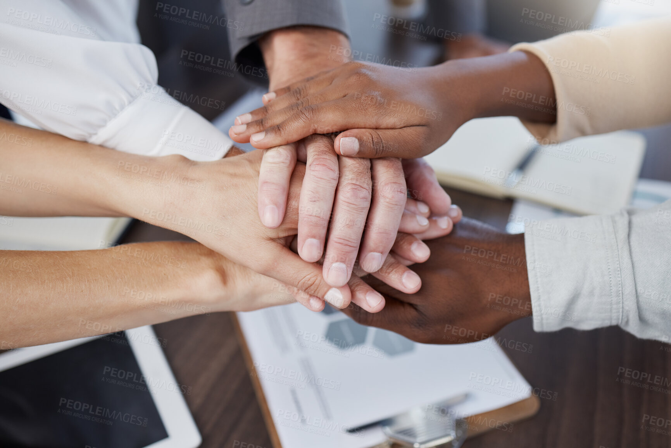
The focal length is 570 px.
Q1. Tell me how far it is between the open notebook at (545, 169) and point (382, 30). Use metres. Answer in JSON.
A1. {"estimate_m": 0.338}

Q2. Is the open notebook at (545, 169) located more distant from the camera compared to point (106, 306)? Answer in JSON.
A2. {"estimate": true}

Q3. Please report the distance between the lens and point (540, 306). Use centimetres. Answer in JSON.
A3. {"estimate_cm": 42.2}

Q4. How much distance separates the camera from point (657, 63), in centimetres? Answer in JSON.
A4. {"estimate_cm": 49.2}

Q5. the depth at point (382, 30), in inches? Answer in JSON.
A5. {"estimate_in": 32.4}

